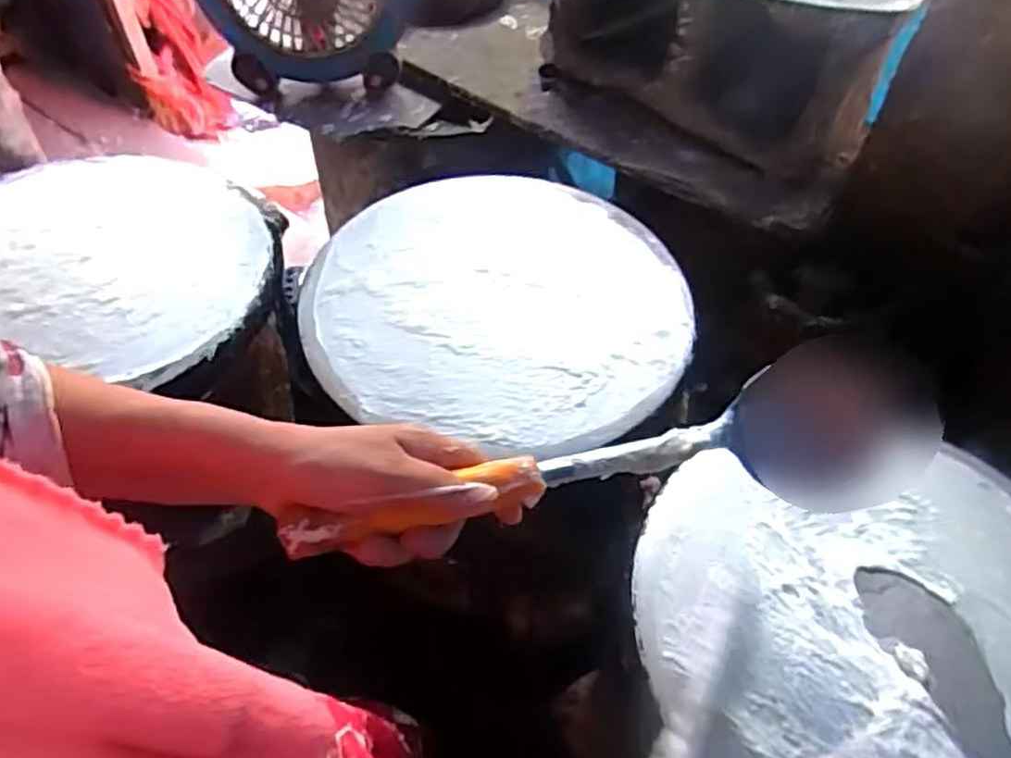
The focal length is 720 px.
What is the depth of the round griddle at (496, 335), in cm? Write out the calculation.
Endpoints: (297, 322), (696, 322)
Real size ~ 39.7 cm
Size in the image = 696 - 297 = 399 px
Depth = focal length * real size / size in the image = 720 * 39.7 / 399 = 71.6 cm
